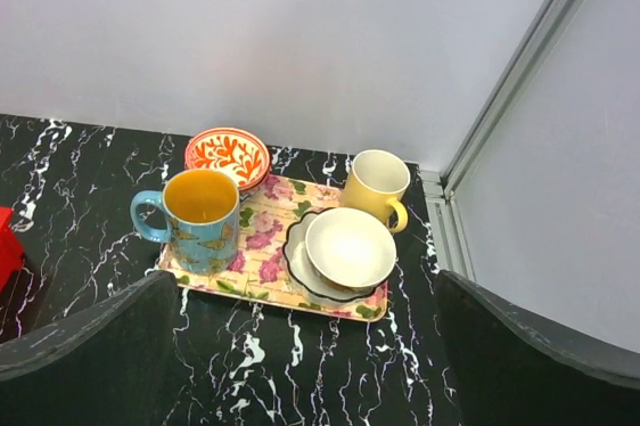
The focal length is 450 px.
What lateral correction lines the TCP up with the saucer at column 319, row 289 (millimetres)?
12 mm right
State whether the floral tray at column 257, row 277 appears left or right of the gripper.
Left
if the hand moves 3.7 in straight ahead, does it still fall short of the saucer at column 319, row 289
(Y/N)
Y
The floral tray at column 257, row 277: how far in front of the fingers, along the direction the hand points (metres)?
Approx. 0.246 m
